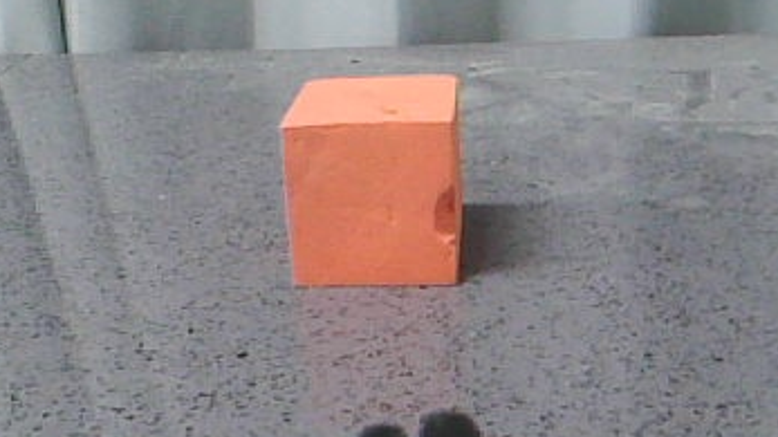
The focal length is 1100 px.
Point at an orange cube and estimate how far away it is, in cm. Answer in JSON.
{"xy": [371, 144], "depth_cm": 37.6}
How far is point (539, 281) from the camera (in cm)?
39.4
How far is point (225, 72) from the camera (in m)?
0.683
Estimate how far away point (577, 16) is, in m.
0.727
